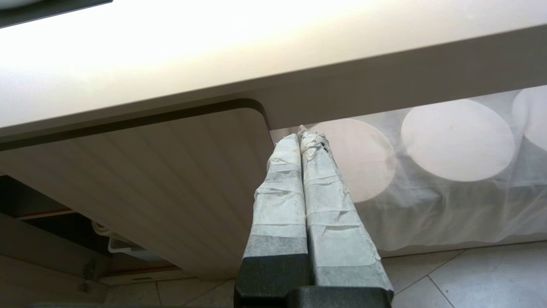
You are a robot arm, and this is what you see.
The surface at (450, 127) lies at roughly 70 centimeters from the camera.
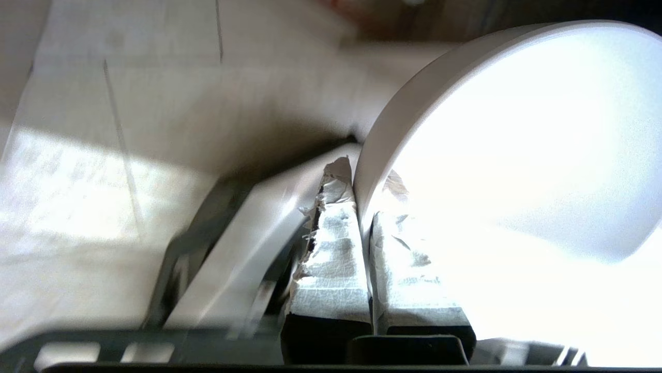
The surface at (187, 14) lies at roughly 55 centimeters from the camera.
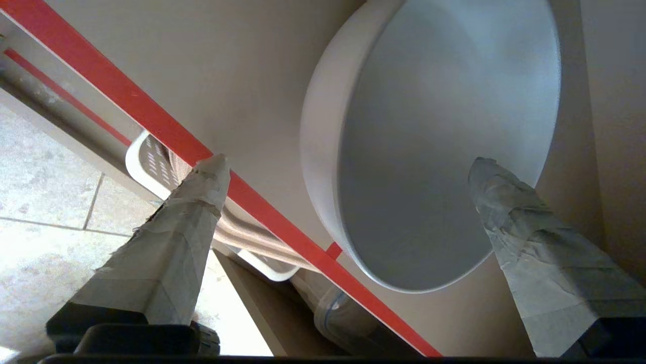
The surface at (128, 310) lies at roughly 6 centimeters from the camera.
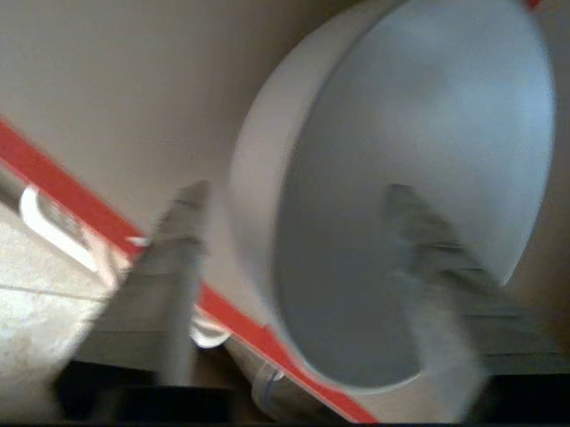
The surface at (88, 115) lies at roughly 11 centimeters from the camera.
